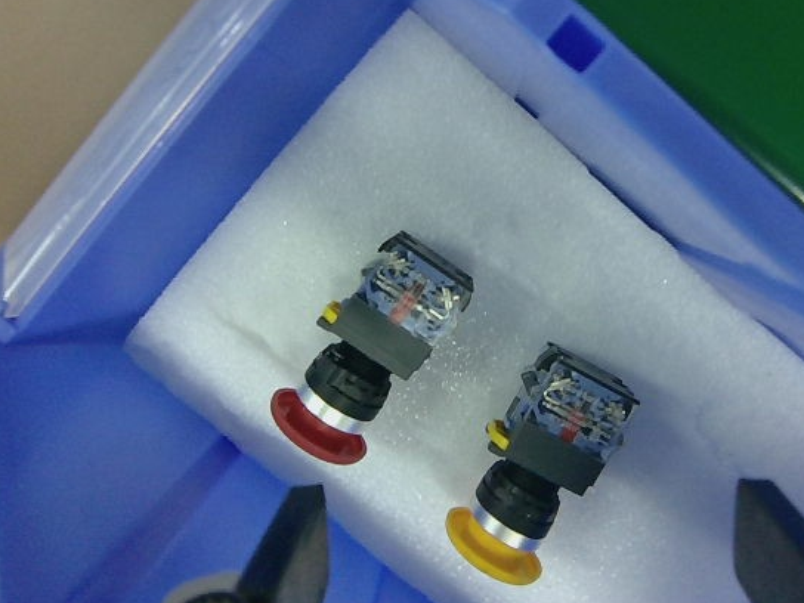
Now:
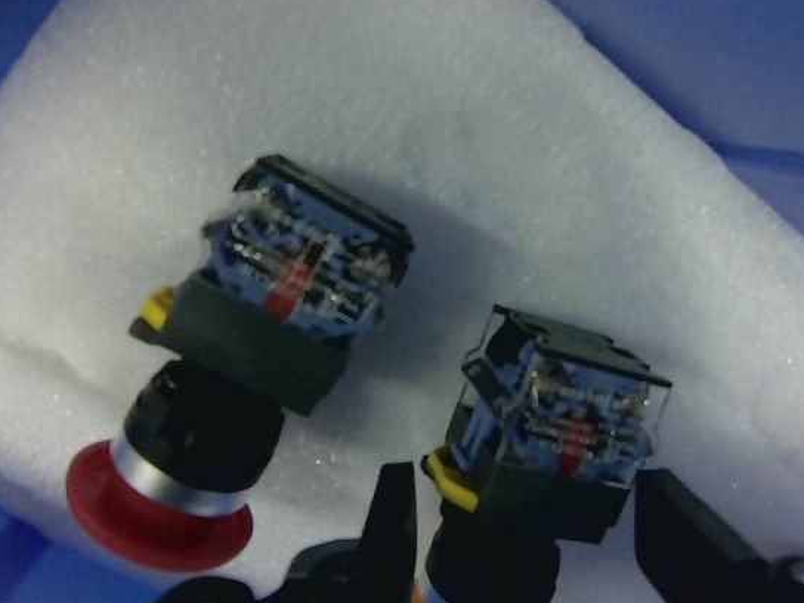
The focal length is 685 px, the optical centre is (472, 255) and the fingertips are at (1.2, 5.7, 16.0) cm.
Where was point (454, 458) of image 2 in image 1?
[504, 424]
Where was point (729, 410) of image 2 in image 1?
[679, 418]
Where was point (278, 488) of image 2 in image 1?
[381, 433]
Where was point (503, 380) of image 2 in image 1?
[539, 380]
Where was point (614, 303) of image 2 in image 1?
[601, 337]
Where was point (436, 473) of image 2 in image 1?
[490, 429]
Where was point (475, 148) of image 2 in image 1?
[518, 234]
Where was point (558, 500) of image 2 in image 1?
[559, 458]
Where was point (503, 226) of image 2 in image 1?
[532, 282]
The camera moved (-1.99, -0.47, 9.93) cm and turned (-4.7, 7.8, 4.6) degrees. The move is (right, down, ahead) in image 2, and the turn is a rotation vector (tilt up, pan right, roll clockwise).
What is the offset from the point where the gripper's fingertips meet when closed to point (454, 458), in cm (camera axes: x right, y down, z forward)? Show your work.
In image 1: (504, 424)
Lens distortion: small
Without the rotation = (504, 424) rotated by (4.7, -7.8, -4.6) degrees = (422, 366)
Parallax in y = 366 - 458 = -92 px
Pixels from centre = 366 - 255 = 111 px
Depth = (focal length · move down - pixels from centre · move ahead) / parallax = (685 · (-0.47) - 111 · 9.93) / (-92) = (-321.95 - 1102.23) / (-92) = -1424.18 / (-92) = 15.5 cm
Right of the camera = (x - centre x) · depth / focal length = (454 - 472) · 15.5 / 685 = -0.4 cm
Down from the camera = (y - centre y) · depth / focal length = (458 - 255) · 15.5 / 685 = 4.6 cm
Offset = (right, down, depth) - fingertips = (-0.4, 4.6, 15.5) - (1.2, 5.7, 16.0) = (-1.6, -1.1, -0.5) cm
Between the fingers? maybe
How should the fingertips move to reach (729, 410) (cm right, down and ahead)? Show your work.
In image 1: (679, 418)
Lens distortion: small
Without the rotation = (679, 418) rotated by (4.7, -7.8, -4.6) degrees = (588, 343)
Parallax in x = 588 - 729 = -141 px
Pixels from centre = 588 - 472 = 116 px
Depth = (focal length · move right - pixels from centre · move ahead) / parallax = (685 · (-1.99) - 116 · 9.93) / (-141) = (-1363.15 - 1151.88) / (-141) = -2515.03 / (-141) = 17.8 cm
Right of the camera = (x - centre x) · depth / focal length = (729 - 472) · 17.8 / 685 = 6.7 cm
Down from the camera = (y - centre y) · depth / focal length = (410 - 255) · 17.8 / 685 = 4.0 cm
Offset = (right, down, depth) - fingertips = (6.7, 4.0, 17.8) - (1.2, 5.7, 16.0) = (5.5, -1.7, 1.8) cm
Between the fingers? no
